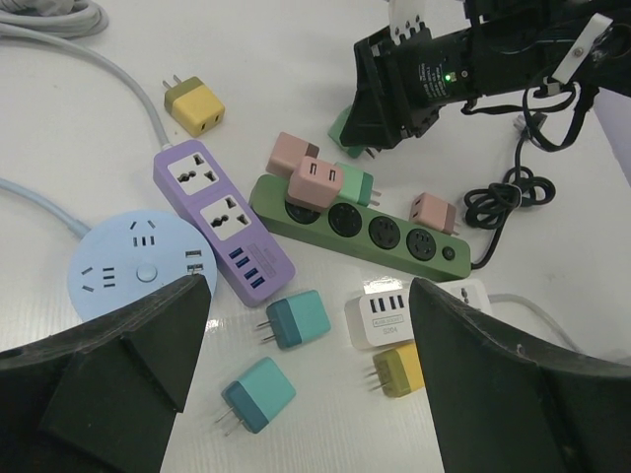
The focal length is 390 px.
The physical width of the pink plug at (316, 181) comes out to 1.7 inches.
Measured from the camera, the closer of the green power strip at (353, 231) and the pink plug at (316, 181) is the pink plug.
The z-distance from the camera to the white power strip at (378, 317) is 14.2 inches.
